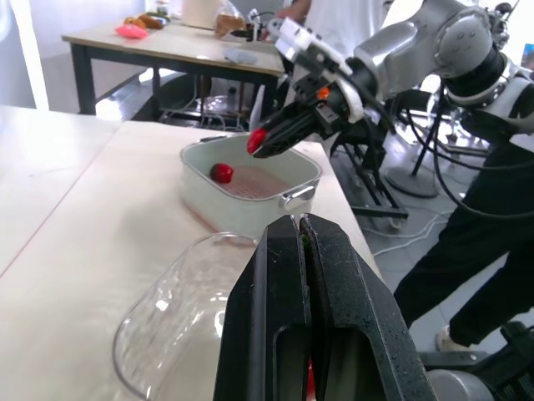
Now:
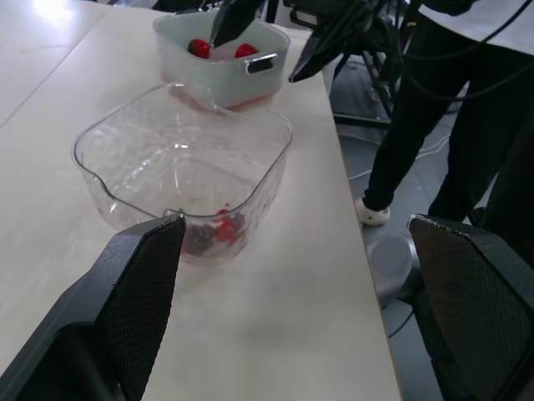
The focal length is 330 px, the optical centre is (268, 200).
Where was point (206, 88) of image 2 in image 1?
[241, 226]
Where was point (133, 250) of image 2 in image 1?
on the gripper
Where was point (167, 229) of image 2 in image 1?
on the gripper
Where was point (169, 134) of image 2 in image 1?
[202, 282]
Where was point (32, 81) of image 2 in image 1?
[38, 215]
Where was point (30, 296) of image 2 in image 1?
out of view
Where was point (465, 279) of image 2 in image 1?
on the gripper
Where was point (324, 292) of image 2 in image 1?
out of view
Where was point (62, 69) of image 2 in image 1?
[73, 198]
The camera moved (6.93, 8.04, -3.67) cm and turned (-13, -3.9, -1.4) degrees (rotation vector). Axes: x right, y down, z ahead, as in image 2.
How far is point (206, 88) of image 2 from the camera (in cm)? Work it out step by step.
Match in image 1: (241, 226)
Lens distortion: small
Corrected for the turn = (241, 226) rotated by (13, 3.9, 1.4) degrees = (264, 150)
Parallax in y = 150 - 88 = 62 px
Pixels from centre = 150 - 200 = -50 px
Depth = (focal length * move down - pixels from centre * move ahead) / parallax = (330 * 8.04 - (-50) * (-3.67)) / 62 = (2653.2 - 183.5) / 62 = 2469.7 / 62 = 39.8 cm
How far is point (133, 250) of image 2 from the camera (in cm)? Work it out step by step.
Match in image 1: it moves with the camera, so can't triangulate
Estimated depth: about 6.9 cm
